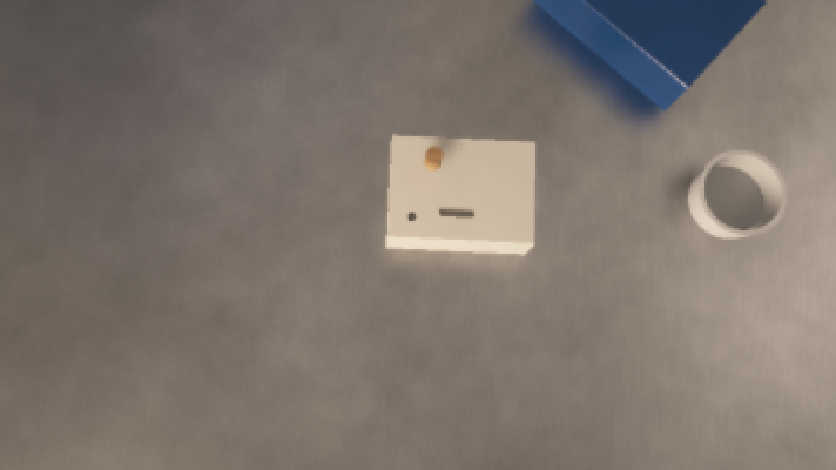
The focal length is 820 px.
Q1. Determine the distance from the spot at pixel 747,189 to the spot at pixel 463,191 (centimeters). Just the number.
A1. 16.0

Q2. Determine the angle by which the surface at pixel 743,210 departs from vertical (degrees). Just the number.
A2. 89

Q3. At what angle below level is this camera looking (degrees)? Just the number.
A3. 79

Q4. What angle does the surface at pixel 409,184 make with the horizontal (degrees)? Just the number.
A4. 0

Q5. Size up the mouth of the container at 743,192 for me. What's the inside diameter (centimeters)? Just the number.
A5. 4.1

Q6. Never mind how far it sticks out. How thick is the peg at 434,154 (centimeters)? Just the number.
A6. 0.9

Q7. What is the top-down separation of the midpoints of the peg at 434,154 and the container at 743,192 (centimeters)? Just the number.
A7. 16.2

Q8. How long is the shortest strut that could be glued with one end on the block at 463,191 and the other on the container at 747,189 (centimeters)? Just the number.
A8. 8.7

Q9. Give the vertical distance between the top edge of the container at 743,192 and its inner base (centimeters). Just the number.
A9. 1.8

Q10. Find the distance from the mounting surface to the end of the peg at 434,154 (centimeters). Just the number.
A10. 1.4

